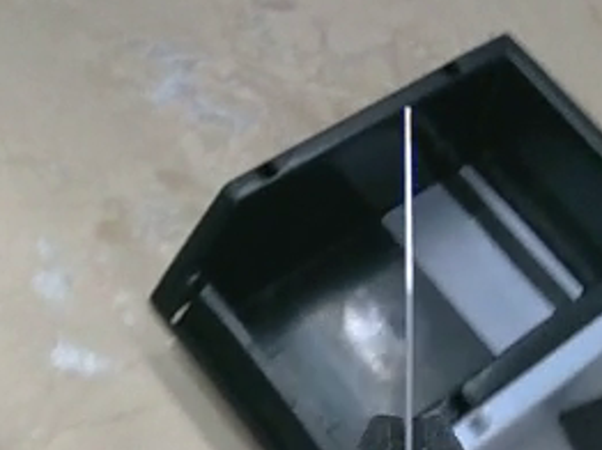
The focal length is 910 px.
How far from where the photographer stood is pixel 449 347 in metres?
0.389

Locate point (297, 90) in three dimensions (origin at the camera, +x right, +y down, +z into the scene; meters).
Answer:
(0.000, -0.066, 0.463)

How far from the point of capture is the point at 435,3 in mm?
497

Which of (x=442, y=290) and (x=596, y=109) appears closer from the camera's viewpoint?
(x=442, y=290)

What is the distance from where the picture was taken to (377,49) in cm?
47.9

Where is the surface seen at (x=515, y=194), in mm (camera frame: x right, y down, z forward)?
(101, -15, 420)

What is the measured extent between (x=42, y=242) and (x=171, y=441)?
110 mm

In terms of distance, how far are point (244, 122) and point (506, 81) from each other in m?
0.133

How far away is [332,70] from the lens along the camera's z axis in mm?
471

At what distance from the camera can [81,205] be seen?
1.395 ft

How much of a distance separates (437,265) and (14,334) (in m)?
0.184

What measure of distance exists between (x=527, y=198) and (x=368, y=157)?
9.1 centimetres

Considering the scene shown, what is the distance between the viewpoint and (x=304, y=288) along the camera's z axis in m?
0.404

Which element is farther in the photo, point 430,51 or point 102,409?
point 430,51

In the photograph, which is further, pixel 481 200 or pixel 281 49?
pixel 281 49

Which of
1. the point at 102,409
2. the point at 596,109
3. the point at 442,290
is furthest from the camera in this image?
the point at 596,109

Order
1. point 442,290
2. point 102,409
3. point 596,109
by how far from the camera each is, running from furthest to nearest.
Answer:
point 596,109, point 442,290, point 102,409

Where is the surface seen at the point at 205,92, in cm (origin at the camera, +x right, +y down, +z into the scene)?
(-4.5, -6.3, 46.0)

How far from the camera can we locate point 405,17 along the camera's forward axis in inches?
19.34

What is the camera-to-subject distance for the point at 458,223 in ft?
1.381

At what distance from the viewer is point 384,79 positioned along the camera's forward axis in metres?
0.469

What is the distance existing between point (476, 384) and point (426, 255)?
0.119 meters

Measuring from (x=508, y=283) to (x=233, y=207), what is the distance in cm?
14.0
